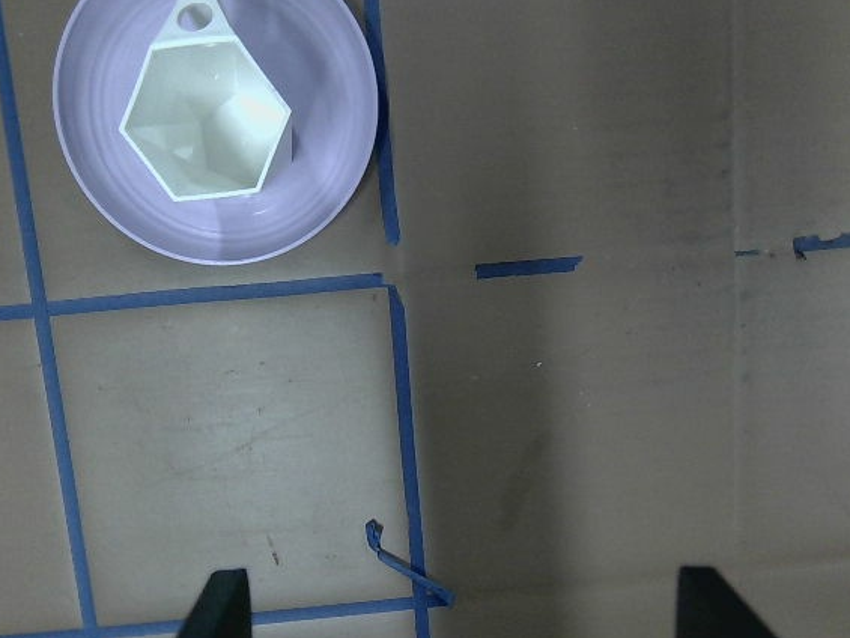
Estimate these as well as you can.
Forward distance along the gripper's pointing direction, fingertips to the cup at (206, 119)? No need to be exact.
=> 31 centimeters.
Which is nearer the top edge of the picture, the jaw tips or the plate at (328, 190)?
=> The plate at (328, 190) is closer to the top edge than the jaw tips.
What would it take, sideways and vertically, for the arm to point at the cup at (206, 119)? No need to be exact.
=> That's 15 centimeters left and 16 centimeters up.
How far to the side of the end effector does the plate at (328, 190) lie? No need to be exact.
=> It comes to 7 centimeters left.
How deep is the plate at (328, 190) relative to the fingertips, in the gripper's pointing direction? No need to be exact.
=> 31 centimeters in the pointing direction.
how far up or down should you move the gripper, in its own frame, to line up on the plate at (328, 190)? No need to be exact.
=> The plate at (328, 190) is 11 centimeters up.
